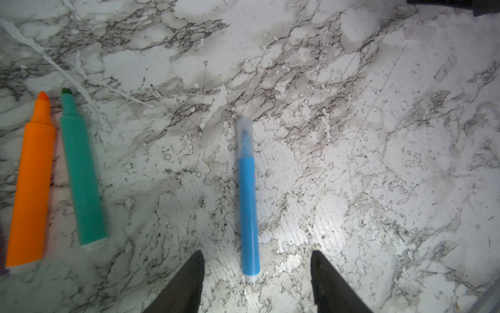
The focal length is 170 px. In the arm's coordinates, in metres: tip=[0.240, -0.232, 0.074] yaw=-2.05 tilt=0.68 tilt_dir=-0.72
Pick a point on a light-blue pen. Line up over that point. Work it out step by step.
Light-blue pen: pixel (250, 261)
Where the gripper would land: (243, 235)
Offset right in the picture ≈ 0.005 m
Offset up in the picture ≈ -0.019 m
Picture right, in the arm's axes = (cos(yaw), sin(yaw)) = (cos(-2.05), sin(-2.05)) = (-0.461, -0.887)
Picture up, in the arm's axes = (-sin(yaw), cos(yaw)) = (0.887, -0.461)
Move = offset right × picture right + offset up × picture up = 0.005 × (-0.461, -0.887) + (-0.019) × (0.887, -0.461) = (-0.019, 0.004) m
Goal = tip + move = (0.240, -0.232) + (-0.019, 0.004) = (0.221, -0.228) m
Distance to move = √((-0.019)² + 0.004²) = 0.019 m
Lined up before moving (within 0.02 m)? 0.019 < 0.02, so yes
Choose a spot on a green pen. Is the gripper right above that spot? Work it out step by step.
Green pen: pixel (91, 225)
Where the gripper would land: (243, 235)
Offset right in the picture ≈ -0.114 m
Offset up in the picture ≈ 0.012 m
Picture right, in the arm's axes = (cos(yaw), sin(yaw)) = (cos(-2.05), sin(-2.05)) = (-0.461, -0.887)
Picture up, in the arm's axes = (-sin(yaw), cos(yaw)) = (0.887, -0.461)
Move = offset right × picture right + offset up × picture up = -0.114 × (-0.461, -0.887) + 0.012 × (0.887, -0.461) = (0.063, 0.096) m
Goal = tip + move = (0.240, -0.232) + (0.063, 0.096) = (0.303, -0.136) m
Distance to move = √(0.063² + 0.096²) = 0.115 m
Lined up (within 0.02 m)? 0.115 ≥ 0.02, so no
